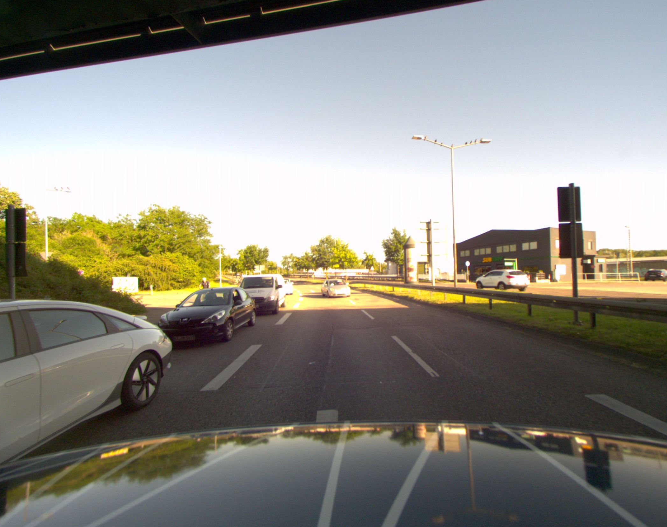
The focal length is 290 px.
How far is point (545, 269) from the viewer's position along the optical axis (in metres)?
37.6

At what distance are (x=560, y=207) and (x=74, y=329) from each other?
378 inches

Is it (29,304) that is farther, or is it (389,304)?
(389,304)

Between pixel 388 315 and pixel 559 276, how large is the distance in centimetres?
3690

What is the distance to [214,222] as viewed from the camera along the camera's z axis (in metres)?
57.8

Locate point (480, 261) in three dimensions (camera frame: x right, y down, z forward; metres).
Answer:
(25.19, -0.28, 48.11)

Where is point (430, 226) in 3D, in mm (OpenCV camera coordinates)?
(7397, -2788, 21545)

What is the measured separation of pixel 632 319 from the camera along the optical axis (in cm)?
484

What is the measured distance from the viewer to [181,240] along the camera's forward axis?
50.2 meters

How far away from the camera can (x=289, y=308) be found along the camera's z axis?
661 inches

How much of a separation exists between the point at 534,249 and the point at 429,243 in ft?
90.4

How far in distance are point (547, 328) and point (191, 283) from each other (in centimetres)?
4637

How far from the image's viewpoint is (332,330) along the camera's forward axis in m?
9.07

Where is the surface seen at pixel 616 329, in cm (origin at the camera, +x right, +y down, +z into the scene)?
(695, 160, 665)

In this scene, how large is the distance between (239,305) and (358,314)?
206 inches

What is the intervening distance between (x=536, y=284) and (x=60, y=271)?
2534 centimetres

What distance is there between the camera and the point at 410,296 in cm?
1721

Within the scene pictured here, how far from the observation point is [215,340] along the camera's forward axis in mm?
7150

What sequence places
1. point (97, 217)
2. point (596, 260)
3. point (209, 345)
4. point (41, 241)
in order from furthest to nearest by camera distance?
point (97, 217) > point (41, 241) > point (596, 260) > point (209, 345)

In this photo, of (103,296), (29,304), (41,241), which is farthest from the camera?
(41,241)

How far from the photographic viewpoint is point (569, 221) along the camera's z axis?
22.9 feet

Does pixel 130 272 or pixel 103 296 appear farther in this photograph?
pixel 130 272

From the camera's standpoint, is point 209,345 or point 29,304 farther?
point 29,304
